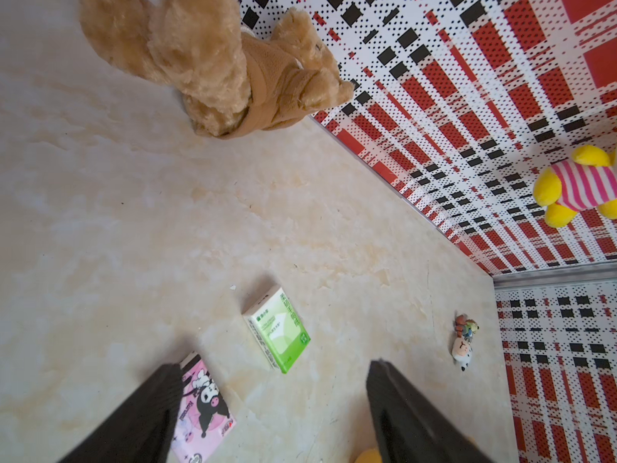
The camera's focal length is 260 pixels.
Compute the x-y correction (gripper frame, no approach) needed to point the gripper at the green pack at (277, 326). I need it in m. right: 0.005, down: 0.134
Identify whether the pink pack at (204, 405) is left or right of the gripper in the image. left
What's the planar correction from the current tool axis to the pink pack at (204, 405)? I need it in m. left: 0.061, down: 0.147
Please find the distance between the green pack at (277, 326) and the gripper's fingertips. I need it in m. 0.202
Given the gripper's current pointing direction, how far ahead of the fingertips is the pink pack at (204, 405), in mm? 77
